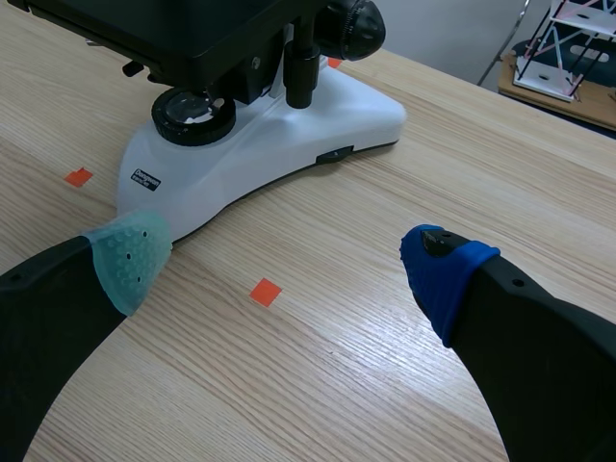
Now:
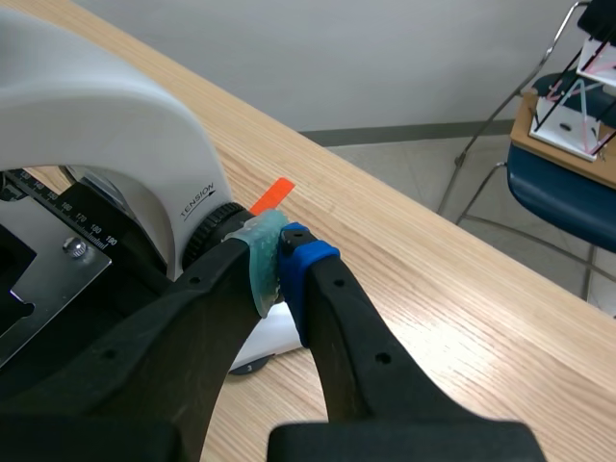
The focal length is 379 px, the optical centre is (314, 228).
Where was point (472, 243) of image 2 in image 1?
[491, 96]
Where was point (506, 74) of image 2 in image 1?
[484, 49]
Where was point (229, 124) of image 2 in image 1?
hidden
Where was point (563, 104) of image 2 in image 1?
[539, 60]
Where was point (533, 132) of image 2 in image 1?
[517, 80]
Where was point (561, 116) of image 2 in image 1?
[539, 69]
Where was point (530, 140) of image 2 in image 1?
[515, 87]
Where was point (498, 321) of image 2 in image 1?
[522, 141]
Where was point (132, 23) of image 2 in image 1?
out of view
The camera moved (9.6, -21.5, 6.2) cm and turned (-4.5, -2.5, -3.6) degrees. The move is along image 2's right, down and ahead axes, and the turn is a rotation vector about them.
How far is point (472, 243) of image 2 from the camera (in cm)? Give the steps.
In image 1: (491, 96)
Lens distortion: small
Corrected for the turn = (491, 96) rotated by (4.5, 2.5, 3.6) degrees = (527, 71)
Parallax in y = 71 - 243 = -172 px
Pixels from centre = 71 - 228 = -157 px
Depth = (focal length × move down - pixels from centre × move ahead) / parallax = (379 × (-21.5) - (-157) × 6.2) / (-172) = (-8148.5 - (-973.4)) / (-172) = -7175.1 / (-172) = 41.7 cm
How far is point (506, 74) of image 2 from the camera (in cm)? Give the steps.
In image 1: (484, 49)
Lens distortion: small
Corrected for the turn = (484, 49) rotated by (4.5, 2.5, 3.6) degrees = (525, 19)
Parallax in y = 19 - 74 = -55 px
Pixels from centre = 19 - 228 = -209 px
Depth = (focal length × move down - pixels from centre × move ahead) / parallax = (379 × (-21.5) - (-209) × 6.2) / (-55) = (-8148.5 - (-1295.8)) / (-55) = -6852.7 / (-55) = 124.6 cm
